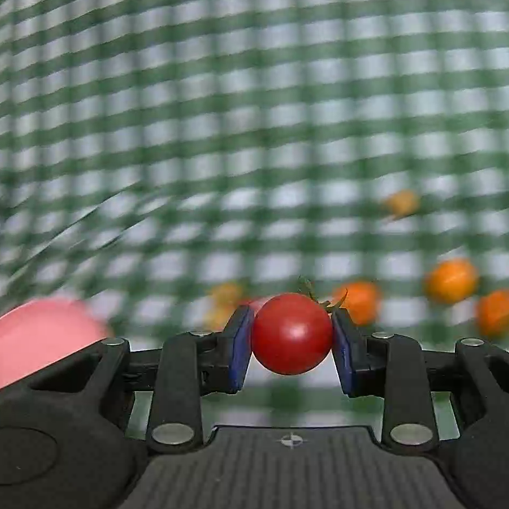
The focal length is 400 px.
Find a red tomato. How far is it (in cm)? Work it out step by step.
Location: (292, 331)
Opposite edges: (292, 293), (292, 374)
Span in the image = 374 - 293 = 81 px
True span ~ 2.7 cm
Distance from the camera = focal length * true span / span in the image = 400 * 2.7 / 81 = 13.3 cm
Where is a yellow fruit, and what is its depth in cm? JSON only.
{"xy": [452, 280], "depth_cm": 32.0}
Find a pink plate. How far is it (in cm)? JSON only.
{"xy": [40, 331], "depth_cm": 35.9}
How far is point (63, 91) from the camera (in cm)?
54.5
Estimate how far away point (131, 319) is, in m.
0.38
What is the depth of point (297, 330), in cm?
12.4
